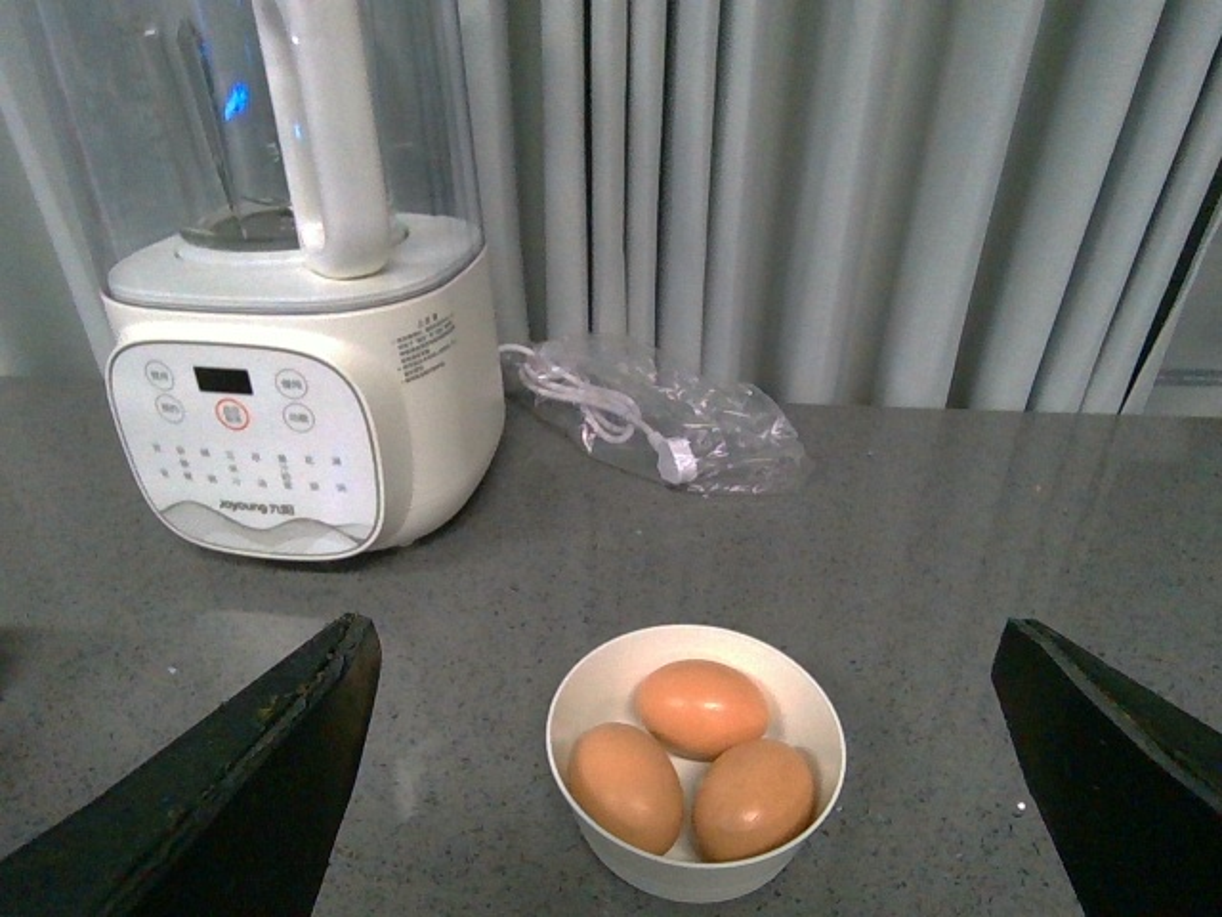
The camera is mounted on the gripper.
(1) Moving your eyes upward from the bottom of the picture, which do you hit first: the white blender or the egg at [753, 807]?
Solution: the egg
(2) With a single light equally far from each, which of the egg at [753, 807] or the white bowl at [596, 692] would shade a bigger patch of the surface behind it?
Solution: the white bowl
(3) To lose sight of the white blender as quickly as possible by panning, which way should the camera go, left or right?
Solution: right
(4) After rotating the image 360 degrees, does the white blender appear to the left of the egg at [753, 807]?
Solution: yes
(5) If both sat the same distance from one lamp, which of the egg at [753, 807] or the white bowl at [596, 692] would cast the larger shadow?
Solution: the white bowl
